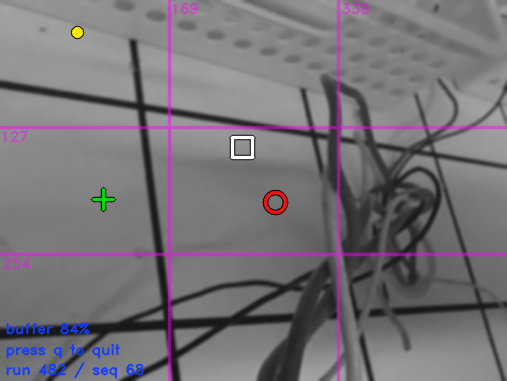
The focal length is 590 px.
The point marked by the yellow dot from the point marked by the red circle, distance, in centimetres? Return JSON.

{"value_cm": 11.9}

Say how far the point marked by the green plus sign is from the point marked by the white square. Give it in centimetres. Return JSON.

{"value_cm": 8.0}

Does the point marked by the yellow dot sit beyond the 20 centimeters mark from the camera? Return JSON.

{"value": true}

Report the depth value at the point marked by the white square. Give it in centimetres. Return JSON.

{"value_cm": 29.0}

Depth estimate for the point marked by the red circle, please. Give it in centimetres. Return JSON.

{"value_cm": 28.6}

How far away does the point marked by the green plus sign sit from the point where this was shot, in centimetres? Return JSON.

{"value_cm": 23.8}

